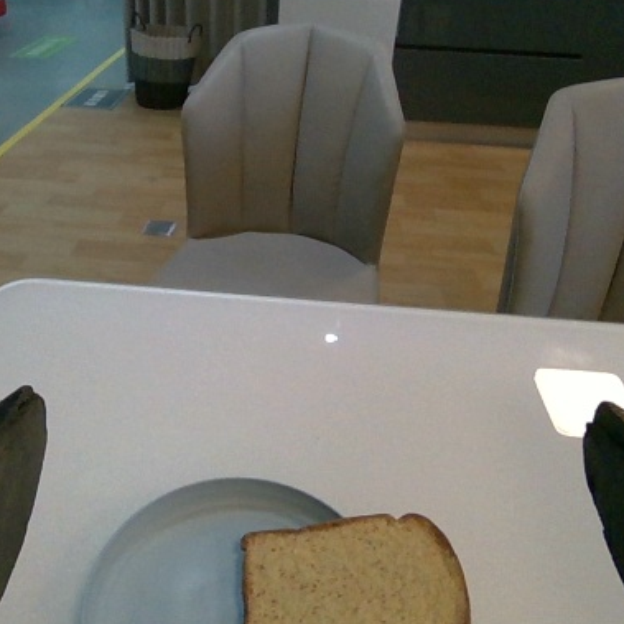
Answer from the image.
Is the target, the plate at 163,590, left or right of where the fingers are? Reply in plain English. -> From what I can see, left.
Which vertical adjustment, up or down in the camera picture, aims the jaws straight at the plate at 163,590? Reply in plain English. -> Go down to aim at the plate at 163,590.
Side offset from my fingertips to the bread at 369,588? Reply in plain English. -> 6.7 cm right, approximately.
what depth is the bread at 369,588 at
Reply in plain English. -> It's 41.9 cm away.
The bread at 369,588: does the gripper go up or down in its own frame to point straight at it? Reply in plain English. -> Move down.
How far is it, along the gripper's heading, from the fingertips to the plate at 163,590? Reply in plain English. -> 20.3 cm forward.
